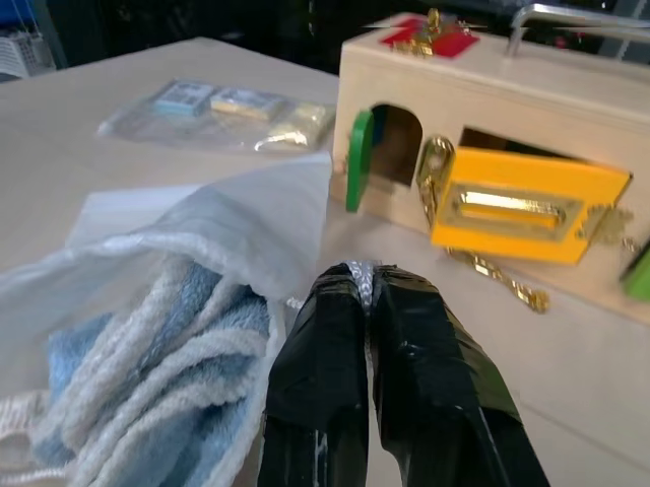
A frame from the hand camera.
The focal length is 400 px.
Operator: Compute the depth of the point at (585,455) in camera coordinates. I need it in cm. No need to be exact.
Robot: 20 centimeters
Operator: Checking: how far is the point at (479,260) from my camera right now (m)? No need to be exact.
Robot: 0.30 meters
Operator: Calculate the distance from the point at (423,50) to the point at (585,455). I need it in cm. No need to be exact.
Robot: 26 centimeters
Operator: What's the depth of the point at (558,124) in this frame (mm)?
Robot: 240 millimeters
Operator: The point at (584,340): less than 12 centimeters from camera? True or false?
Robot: false
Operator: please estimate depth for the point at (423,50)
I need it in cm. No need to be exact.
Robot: 28 centimeters
